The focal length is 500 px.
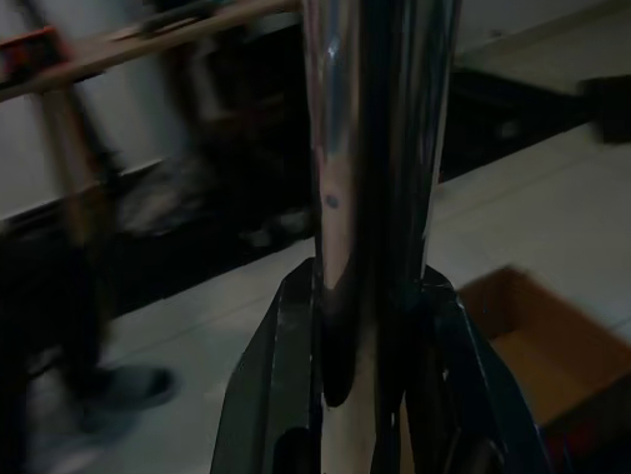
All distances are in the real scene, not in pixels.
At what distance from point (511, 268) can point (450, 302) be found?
3.015ft

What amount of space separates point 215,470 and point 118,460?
1.09 meters

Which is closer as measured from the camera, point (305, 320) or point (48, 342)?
point (305, 320)

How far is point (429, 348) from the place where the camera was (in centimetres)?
8.0

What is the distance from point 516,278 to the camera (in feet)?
3.06

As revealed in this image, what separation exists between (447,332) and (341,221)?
26 mm

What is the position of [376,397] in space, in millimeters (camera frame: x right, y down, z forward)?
(11, 27, 87)

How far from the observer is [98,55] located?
1083 mm

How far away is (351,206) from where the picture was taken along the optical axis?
0.07 metres

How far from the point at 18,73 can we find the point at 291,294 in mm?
1182

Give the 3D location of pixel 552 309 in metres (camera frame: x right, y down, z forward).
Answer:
(0.419, 0.128, 0.873)

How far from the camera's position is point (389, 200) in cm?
6.7

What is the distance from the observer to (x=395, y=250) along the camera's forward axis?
2.80 inches

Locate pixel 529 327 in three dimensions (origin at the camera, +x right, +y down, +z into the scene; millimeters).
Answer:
(417, 175, 968)

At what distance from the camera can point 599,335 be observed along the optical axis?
0.80m

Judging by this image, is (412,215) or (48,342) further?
(48,342)

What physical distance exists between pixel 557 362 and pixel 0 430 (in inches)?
38.79

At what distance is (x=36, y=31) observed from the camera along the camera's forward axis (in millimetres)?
1039

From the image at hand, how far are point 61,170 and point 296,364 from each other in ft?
4.14

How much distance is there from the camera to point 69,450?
3.453ft
